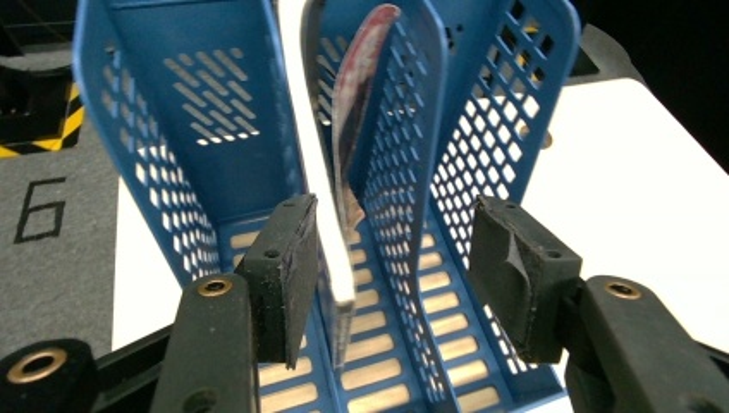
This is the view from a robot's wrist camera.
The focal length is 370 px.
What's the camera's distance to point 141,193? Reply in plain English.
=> 19.6 cm from the camera.
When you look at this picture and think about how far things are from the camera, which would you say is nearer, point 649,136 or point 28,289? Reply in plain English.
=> Point 649,136, I think.
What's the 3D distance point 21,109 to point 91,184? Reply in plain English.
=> 39.2 cm
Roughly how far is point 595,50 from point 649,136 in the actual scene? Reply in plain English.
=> Best guess: 136.4 cm.
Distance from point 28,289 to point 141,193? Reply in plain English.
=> roughly 109.7 cm
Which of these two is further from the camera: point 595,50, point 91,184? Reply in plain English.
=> The more distant is point 595,50.
